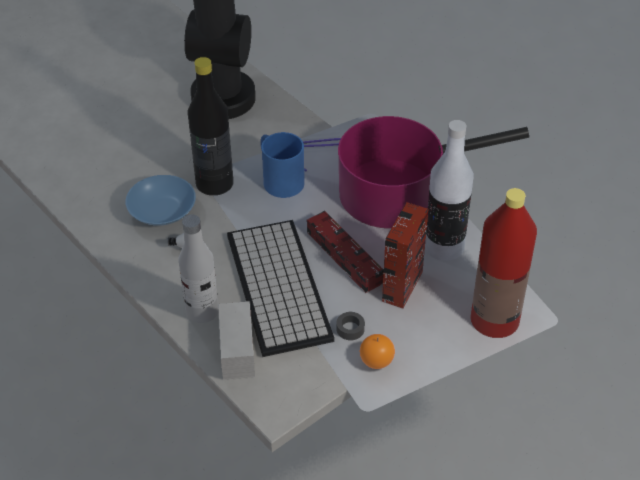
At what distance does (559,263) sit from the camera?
323.6 centimetres

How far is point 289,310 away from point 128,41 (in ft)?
2.947

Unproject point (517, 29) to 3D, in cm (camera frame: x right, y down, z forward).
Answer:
(68.6, -73.1, 398.7)

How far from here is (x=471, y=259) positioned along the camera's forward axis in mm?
2153

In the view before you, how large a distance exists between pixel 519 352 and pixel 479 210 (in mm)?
529

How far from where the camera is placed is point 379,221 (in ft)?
7.208

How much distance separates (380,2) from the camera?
410.0 cm

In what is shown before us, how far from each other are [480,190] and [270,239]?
4.605 feet

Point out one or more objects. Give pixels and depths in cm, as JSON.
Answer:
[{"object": "bottle", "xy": [449, 198], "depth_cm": 203.2}]

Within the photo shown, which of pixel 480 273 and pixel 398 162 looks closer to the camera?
pixel 480 273

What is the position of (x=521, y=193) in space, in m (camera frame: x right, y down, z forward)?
(0.321, -0.074, 1.829)

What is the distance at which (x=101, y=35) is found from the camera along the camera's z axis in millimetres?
2634

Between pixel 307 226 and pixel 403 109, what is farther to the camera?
pixel 403 109

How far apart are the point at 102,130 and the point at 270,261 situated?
53.3 cm

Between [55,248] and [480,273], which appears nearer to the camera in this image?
[480,273]

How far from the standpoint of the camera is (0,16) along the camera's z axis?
2687 millimetres

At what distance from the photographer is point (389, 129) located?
7.480ft

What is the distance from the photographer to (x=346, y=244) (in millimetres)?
2130
